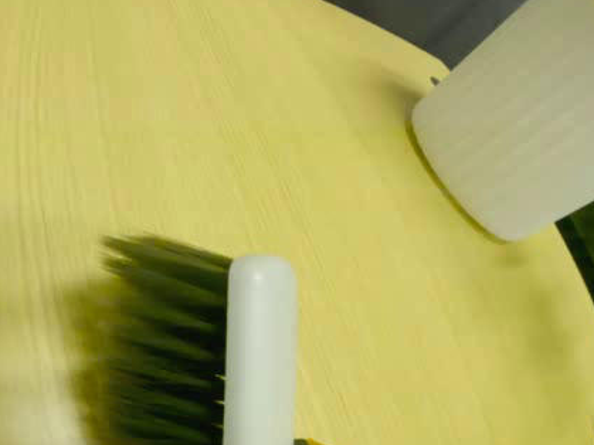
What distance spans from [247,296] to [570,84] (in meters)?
0.27

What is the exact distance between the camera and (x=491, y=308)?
0.28 metres

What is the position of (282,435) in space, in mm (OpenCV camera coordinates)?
(-2, 63, 106)

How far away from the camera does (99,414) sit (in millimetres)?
111

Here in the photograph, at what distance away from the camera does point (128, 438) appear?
10.4cm

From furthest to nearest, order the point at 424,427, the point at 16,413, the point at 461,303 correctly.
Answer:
the point at 461,303 → the point at 424,427 → the point at 16,413

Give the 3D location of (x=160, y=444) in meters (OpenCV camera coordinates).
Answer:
(-0.035, 0.069, 0.105)

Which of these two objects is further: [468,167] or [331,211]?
[468,167]

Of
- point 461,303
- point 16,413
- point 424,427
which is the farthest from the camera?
point 461,303

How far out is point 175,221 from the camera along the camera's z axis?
0.545 feet

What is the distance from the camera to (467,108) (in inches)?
11.98

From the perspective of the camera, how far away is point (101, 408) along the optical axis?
11.2 centimetres

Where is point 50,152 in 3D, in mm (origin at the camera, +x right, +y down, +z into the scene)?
(-91, -31, 148)

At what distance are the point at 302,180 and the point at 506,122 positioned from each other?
0.537 ft

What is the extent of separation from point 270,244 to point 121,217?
0.214 feet

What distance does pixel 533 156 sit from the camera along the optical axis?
0.920 ft

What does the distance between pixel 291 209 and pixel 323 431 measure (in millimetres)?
113

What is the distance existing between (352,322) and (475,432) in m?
0.11

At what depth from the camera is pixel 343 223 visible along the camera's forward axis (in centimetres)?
23.0

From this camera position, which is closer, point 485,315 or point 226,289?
point 226,289

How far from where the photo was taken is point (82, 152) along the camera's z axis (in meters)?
0.16

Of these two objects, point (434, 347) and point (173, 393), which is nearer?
point (173, 393)

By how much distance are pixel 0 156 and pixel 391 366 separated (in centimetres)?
19.2
